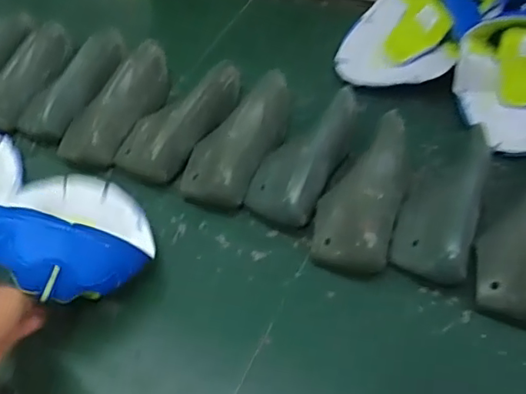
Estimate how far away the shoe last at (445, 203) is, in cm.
64.9
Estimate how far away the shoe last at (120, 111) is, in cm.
79.5
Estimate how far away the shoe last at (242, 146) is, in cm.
73.9
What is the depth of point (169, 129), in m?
0.741
